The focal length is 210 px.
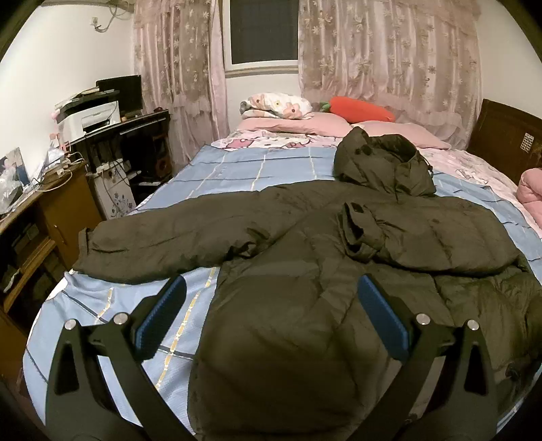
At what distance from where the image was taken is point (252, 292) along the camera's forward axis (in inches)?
8.41

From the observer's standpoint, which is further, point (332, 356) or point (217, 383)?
point (332, 356)

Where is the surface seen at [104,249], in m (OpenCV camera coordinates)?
(-0.290, 0.058, 0.273)

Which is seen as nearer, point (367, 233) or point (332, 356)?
point (332, 356)

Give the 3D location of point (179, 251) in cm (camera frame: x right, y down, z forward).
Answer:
(-12.6, 4.8, 26.3)

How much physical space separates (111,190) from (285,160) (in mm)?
1103

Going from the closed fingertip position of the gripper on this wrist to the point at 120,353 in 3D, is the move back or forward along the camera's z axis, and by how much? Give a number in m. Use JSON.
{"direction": "back", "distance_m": 0.086}

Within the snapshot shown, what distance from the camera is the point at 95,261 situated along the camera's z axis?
25.8 cm

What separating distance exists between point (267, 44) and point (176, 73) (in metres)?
0.731

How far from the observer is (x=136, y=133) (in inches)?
52.14

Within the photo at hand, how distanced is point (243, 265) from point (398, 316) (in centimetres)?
20.8

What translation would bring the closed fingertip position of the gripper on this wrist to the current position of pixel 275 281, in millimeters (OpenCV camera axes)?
(6, 39, 98)

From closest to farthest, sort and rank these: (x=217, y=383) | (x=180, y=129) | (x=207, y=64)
(x=217, y=383) < (x=207, y=64) < (x=180, y=129)

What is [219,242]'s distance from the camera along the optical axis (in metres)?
0.258

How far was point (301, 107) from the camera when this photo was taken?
3.430ft

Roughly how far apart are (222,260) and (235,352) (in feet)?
0.436

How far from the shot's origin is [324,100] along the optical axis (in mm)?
1263

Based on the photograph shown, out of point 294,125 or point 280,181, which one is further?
point 294,125

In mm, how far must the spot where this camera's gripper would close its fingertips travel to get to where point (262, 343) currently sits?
79

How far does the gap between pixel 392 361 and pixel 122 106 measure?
6.657ft

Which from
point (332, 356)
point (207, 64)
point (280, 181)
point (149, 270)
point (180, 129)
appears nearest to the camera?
point (332, 356)

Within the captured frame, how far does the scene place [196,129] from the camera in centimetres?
141.9

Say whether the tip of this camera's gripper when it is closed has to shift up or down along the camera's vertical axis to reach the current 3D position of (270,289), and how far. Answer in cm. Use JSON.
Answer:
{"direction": "down", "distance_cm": 4.5}

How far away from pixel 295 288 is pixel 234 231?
0.354 feet

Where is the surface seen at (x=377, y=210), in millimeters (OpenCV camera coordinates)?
(178, -9, 318)

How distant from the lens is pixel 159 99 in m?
1.392

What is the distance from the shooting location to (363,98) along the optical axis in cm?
122.2
